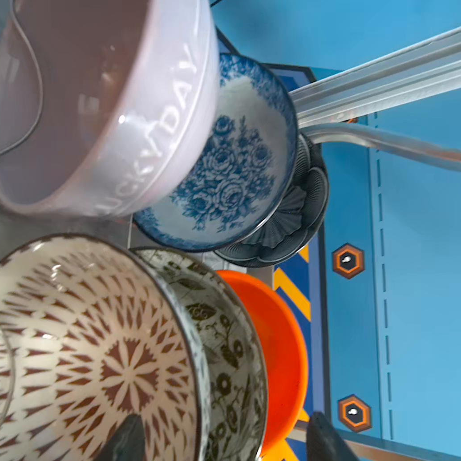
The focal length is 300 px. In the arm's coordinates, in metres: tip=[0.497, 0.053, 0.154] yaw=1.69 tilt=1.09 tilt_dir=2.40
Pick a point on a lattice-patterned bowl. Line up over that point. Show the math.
Lattice-patterned bowl: pixel (85, 359)
Where the gripper would land: (82, 388)
Gap right in the image: about 0.000 m
Gap up in the image: about 0.012 m
Image right, in the arm's axes = (cos(yaw), sin(yaw)) = (cos(1.69), sin(1.69)) = (-0.119, 0.993)
Image up, in the arm's axes = (-sin(yaw), cos(yaw)) = (-0.993, -0.119)
Move = gap right * image right + gap up * image up = 0.000 * (-0.119, 0.993) + 0.012 * (-0.993, -0.119) = (-0.012, -0.001) m
New position = tip + move = (0.497, 0.053) + (-0.012, -0.001) = (0.485, 0.052) m
Distance to move = sqrt((-0.012)^2 + (-0.001)^2) = 0.012 m
Already lined up (within 0.02 m)? 0.012 < 0.02, so yes
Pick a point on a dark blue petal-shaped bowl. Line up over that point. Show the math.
Dark blue petal-shaped bowl: pixel (299, 219)
Where the gripper would land: (82, 388)
Gap right in the image: about 0.172 m
Gap up in the image: about 0.111 m
Image right, in the arm's axes = (cos(yaw), sin(yaw)) = (cos(1.69), sin(1.69)) = (-0.119, 0.993)
Image up, in the arm's axes = (-sin(yaw), cos(yaw)) = (-0.993, -0.119)
Move = gap right * image right + gap up * image up = 0.172 * (-0.119, 0.993) + 0.111 * (-0.993, -0.119) = (-0.131, 0.158) m
New position = tip + move = (0.497, 0.053) + (-0.131, 0.158) = (0.366, 0.211) m
Distance to move = sqrt((-0.131)^2 + 0.158^2) = 0.205 m
Already lined up (within 0.02 m)? 0.205 >= 0.02, so no
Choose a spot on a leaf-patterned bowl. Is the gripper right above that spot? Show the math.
Leaf-patterned bowl: pixel (225, 359)
Where the gripper would land: (82, 388)
Gap right in the image: about 0.058 m
Gap up in the image: about 0.009 m
Image right, in the arm's axes = (cos(yaw), sin(yaw)) = (cos(1.69), sin(1.69)) = (-0.119, 0.993)
Image up, in the arm's axes = (-sin(yaw), cos(yaw)) = (-0.993, -0.119)
Move = gap right * image right + gap up * image up = 0.058 * (-0.119, 0.993) + 0.009 * (-0.993, -0.119) = (-0.016, 0.057) m
New position = tip + move = (0.497, 0.053) + (-0.016, 0.057) = (0.481, 0.110) m
Distance to move = sqrt((-0.016)^2 + 0.057^2) = 0.059 m
Lined up (within 0.02 m)? 0.059 >= 0.02, so no
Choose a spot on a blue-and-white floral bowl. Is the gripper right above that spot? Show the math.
Blue-and-white floral bowl: pixel (234, 179)
Where the gripper would land: (82, 388)
Gap right in the image: about 0.097 m
Gap up in the image: about 0.126 m
Image right, in the arm's axes = (cos(yaw), sin(yaw)) = (cos(1.69), sin(1.69)) = (-0.119, 0.993)
Image up, in the arm's axes = (-sin(yaw), cos(yaw)) = (-0.993, -0.119)
Move = gap right * image right + gap up * image up = 0.097 * (-0.119, 0.993) + 0.126 * (-0.993, -0.119) = (-0.137, 0.081) m
New position = tip + move = (0.497, 0.053) + (-0.137, 0.081) = (0.360, 0.134) m
Distance to move = sqrt((-0.137)^2 + 0.081^2) = 0.159 m
Lined up (within 0.02 m)? 0.159 >= 0.02, so no
